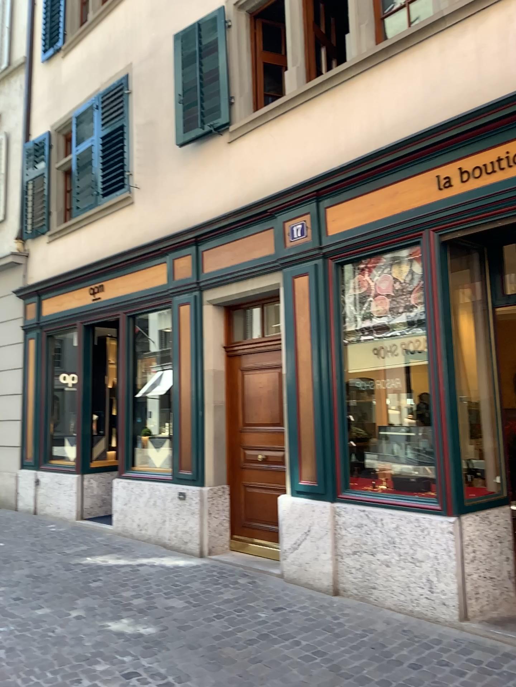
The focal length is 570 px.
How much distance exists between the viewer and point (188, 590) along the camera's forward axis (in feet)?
15.5

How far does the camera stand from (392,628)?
3.94 meters

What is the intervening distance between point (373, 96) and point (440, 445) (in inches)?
111

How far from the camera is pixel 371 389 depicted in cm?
491

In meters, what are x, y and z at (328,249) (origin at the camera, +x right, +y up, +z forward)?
(0.60, 0.80, 4.97)

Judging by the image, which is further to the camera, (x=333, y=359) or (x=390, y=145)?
(x=333, y=359)

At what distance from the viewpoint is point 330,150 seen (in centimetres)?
495

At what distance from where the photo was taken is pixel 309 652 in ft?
11.9

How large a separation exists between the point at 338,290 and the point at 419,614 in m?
2.60

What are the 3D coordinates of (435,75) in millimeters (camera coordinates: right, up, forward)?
(1325, 2004, 4312)

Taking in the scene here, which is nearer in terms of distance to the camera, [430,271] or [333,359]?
[430,271]

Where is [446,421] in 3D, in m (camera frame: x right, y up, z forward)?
(1.36, -0.58, 4.17)

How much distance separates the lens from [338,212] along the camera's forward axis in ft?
16.0

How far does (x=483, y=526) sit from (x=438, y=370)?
1.21 m

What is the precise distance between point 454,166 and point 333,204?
3.58 ft

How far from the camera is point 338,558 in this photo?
15.3 feet

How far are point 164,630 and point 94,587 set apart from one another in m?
1.10

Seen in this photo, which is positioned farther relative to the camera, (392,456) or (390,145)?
(392,456)

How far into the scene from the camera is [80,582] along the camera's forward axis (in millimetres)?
4914

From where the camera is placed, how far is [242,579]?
4.99 metres

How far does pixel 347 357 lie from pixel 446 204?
4.96 ft
